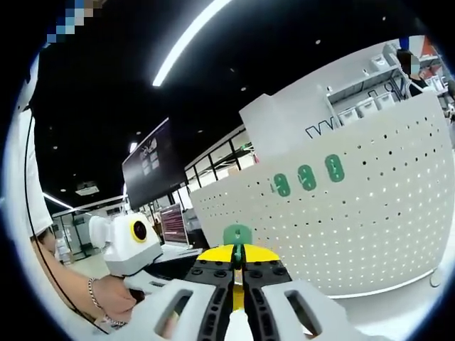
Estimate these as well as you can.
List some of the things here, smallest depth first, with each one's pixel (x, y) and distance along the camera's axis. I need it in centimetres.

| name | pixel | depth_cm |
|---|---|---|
| large black monitor | [154, 170] | 71.0 |
| white storage bin | [349, 116] | 146.3 |

